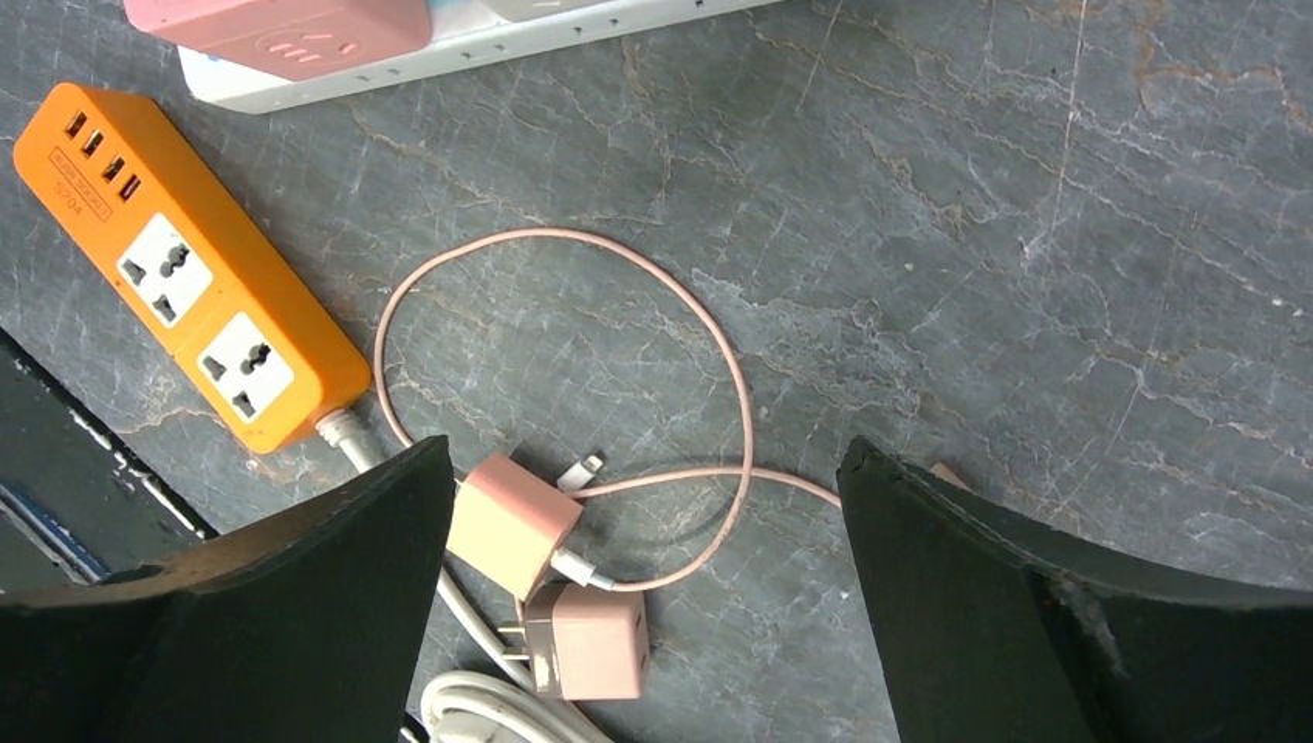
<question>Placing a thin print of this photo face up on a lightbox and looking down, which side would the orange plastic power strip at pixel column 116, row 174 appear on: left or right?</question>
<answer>left</answer>
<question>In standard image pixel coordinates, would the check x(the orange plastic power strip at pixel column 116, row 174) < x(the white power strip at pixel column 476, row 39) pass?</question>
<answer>yes</answer>
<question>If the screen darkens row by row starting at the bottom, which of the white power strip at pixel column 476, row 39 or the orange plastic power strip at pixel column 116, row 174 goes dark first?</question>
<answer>the orange plastic power strip</answer>
